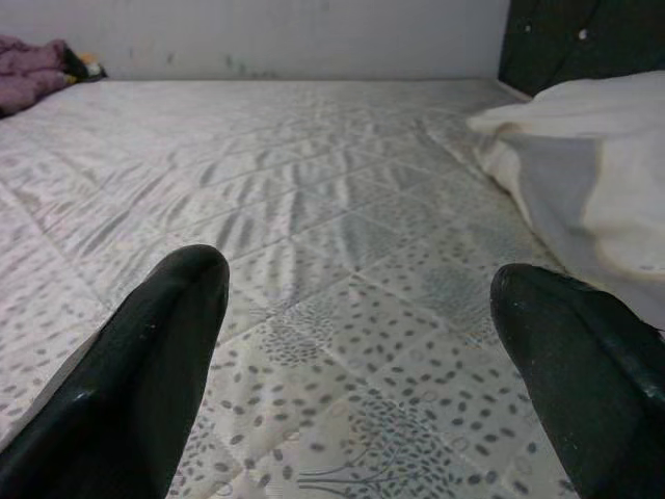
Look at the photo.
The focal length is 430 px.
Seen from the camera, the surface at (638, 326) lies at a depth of 66 millimetres.
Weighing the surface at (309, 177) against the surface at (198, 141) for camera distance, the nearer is the surface at (309, 177).
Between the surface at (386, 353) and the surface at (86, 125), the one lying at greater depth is the surface at (86, 125).
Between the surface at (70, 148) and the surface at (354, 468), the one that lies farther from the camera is the surface at (70, 148).
